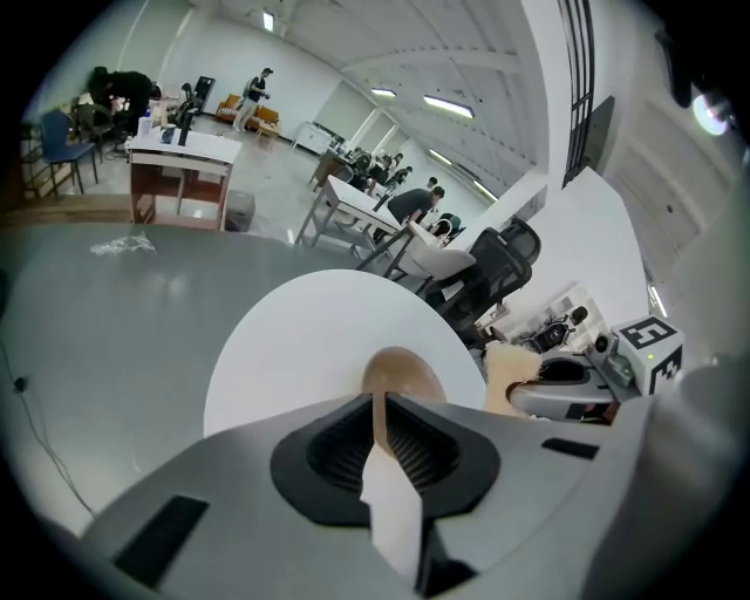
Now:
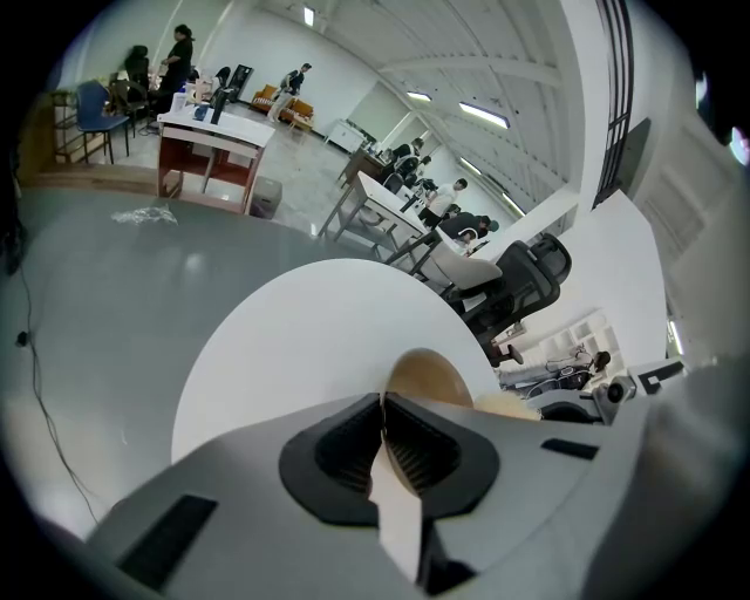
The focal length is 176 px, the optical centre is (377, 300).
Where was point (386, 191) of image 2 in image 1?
[357, 192]
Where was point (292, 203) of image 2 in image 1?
[266, 212]
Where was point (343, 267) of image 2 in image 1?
[319, 280]
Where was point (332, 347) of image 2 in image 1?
[316, 349]
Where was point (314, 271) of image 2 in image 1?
[294, 287]
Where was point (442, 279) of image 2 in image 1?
[420, 272]
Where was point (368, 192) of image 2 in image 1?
[340, 196]
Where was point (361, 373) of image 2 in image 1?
[343, 366]
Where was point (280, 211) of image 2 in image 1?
[255, 222]
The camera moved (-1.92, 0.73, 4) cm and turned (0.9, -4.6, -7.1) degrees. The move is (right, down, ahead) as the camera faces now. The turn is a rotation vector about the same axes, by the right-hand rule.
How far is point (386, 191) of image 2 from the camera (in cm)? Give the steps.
In image 1: (357, 192)
Lens distortion: too large to triangulate
Estimated depth ~ 144.2 cm
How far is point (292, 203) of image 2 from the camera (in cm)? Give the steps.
In image 1: (266, 212)
Lens distortion: too large to triangulate
Estimated depth ~ 179.3 cm
